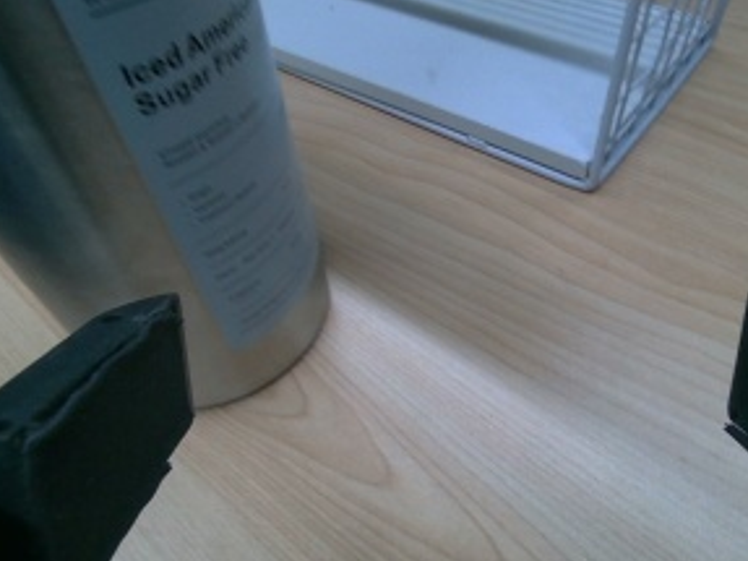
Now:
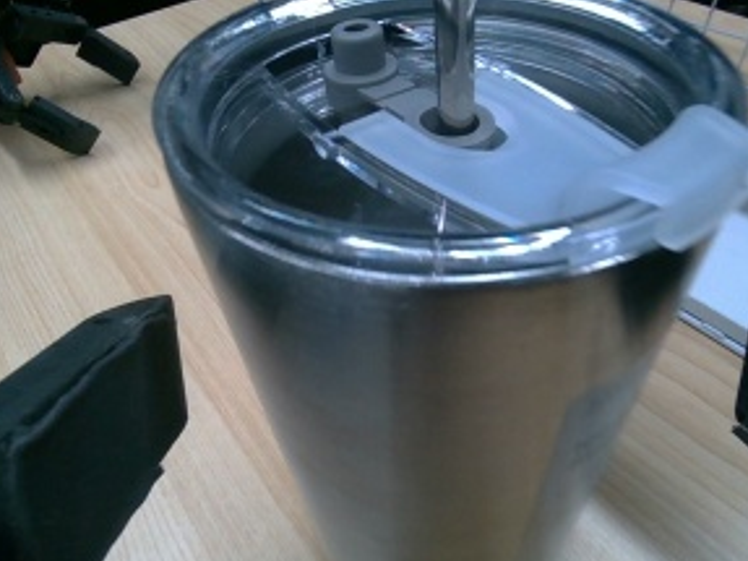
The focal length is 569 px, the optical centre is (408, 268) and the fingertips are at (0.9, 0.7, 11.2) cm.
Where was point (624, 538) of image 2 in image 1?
[381, 310]
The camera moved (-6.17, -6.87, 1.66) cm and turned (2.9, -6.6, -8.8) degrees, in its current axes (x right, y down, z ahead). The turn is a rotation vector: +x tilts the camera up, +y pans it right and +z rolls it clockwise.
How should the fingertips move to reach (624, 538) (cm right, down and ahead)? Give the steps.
Match in image 1: (381, 310)
Lens distortion: small
With the camera's turn undone = (381, 310) rotated by (-2.9, 6.6, 8.8) degrees = (438, 339)
Shift in y = 339 - 538 = -199 px
Pixels from centre = 339 - 268 = 71 px
Depth = (focal length · move down - pixels from centre · move ahead) / shift = (569 · (-6.87) - 71 · 1.66) / (-199) = (-3909.03 - 117.86) / (-199) = -4026.89 / (-199) = 20.2 cm
Right of the camera = (x - centre x) · depth / focal length = (624 - 408) · 20.2 / 569 = 7.7 cm
Down from the camera = (y - centre y) · depth / focal length = (538 - 268) · 20.2 / 569 = 9.6 cm
Offset = (right, down, depth) - fingertips = (7.7, 9.6, 20.2) - (0.9, 0.7, 11.2) = (6.8, 8.9, 9.0) cm
Would the fingertips close on that exact spot? no
